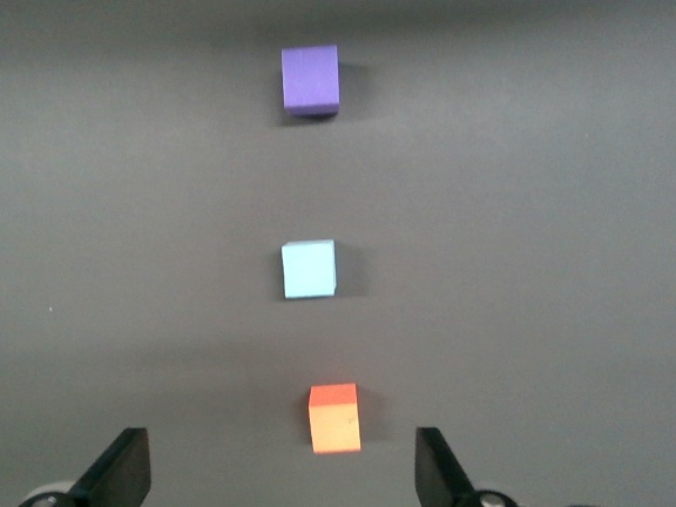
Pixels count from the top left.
[request] For my lab report, what is the width of the orange block located at (x=332, y=404)?
A. 2.3 in
B. 4.8 in
[reply] A.
[request] Is the blue block located at (x=309, y=269)'s width under 4.5 in?
A. Yes
B. No
[reply] A.
[request] Give me the longest visible dimension of the orange block located at (x=332, y=404).
A. 3.3 in
B. 8.6 in
C. 5.4 in
D. 13.9 in
[reply] A.
[request] What does the purple block located at (x=309, y=67) measure across?
A. 2.4 in
B. 1.5 in
C. 3.8 in
[reply] A.
[request] How far does the camera sit from the purple block located at (x=309, y=67)?
A. 19.5 in
B. 27.3 in
[reply] A.
